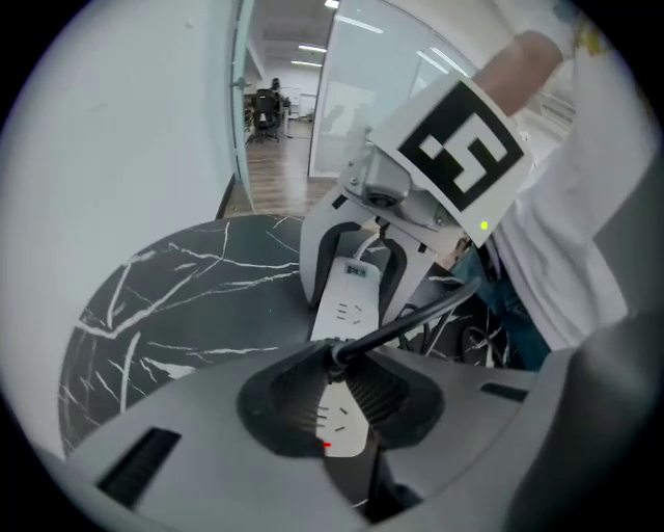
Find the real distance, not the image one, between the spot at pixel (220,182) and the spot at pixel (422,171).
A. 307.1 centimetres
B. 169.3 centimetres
B. 169.3 centimetres
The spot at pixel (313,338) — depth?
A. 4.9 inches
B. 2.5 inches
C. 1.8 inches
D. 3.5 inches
A. 4.9 inches
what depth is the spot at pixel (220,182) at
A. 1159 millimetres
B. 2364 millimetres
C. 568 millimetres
A. 1159 millimetres
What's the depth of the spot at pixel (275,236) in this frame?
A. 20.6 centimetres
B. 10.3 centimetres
A. 20.6 centimetres
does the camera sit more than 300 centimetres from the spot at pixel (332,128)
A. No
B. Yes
A. No
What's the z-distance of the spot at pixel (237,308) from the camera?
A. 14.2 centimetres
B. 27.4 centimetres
A. 14.2 centimetres
